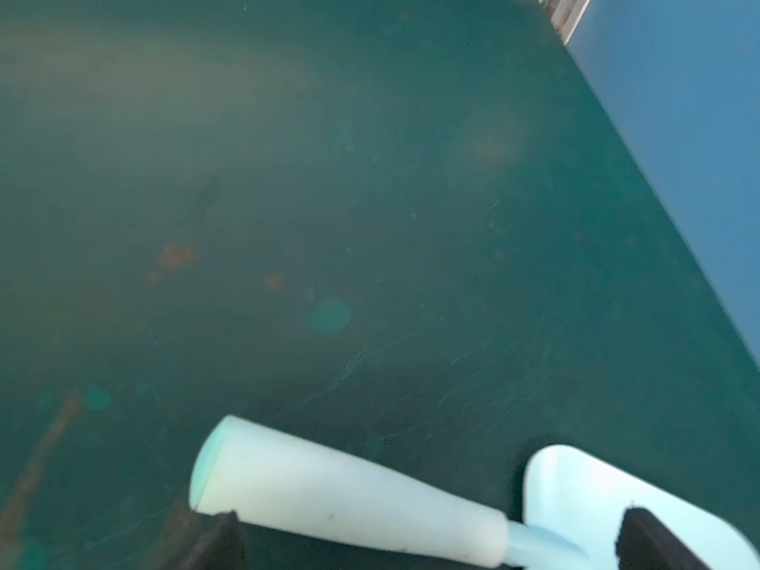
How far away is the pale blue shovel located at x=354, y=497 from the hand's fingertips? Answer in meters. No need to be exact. 0.05 m
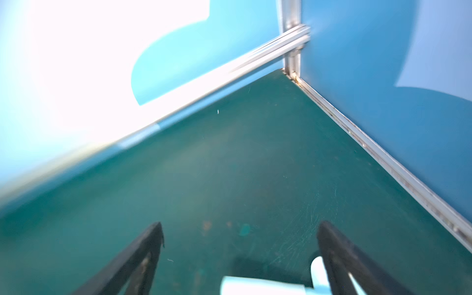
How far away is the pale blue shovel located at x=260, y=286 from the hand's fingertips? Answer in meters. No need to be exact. 0.17 m
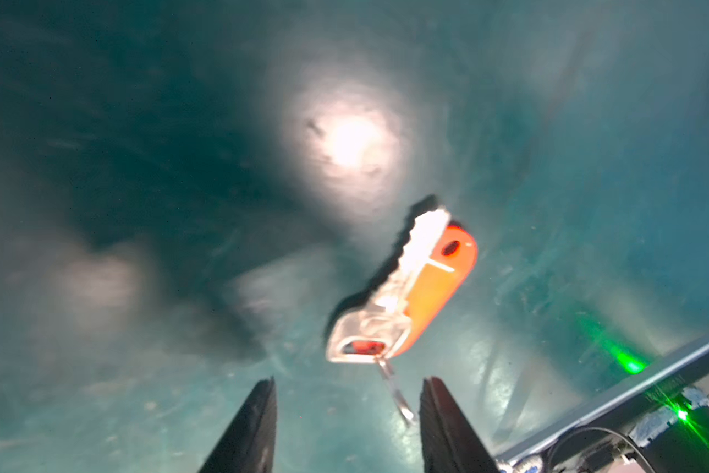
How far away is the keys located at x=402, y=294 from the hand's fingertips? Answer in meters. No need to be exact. 0.03 m
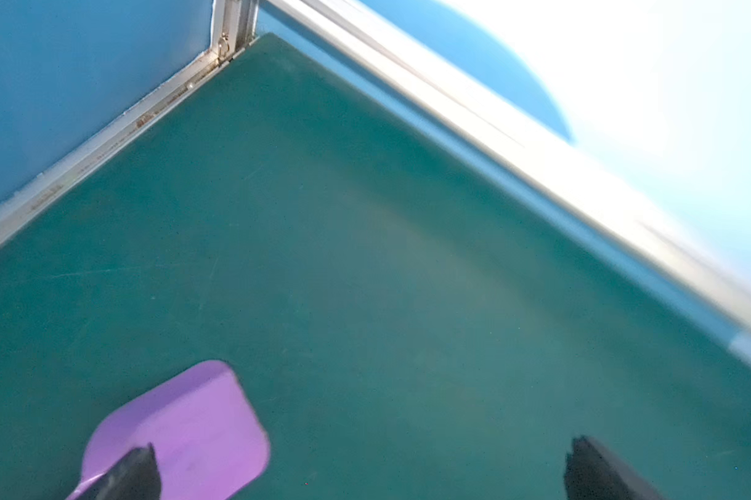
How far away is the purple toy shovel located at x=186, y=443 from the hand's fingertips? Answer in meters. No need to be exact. 0.17 m
